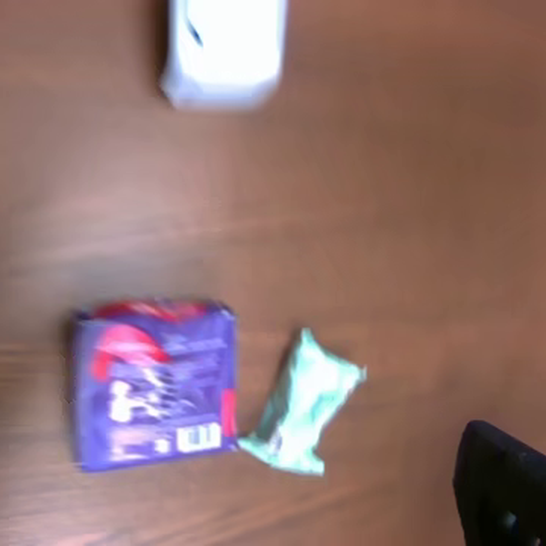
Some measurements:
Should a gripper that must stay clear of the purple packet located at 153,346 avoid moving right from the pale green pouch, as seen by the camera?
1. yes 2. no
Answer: 2
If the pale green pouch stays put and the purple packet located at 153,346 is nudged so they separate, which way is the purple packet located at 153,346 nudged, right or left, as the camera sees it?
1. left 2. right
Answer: 1
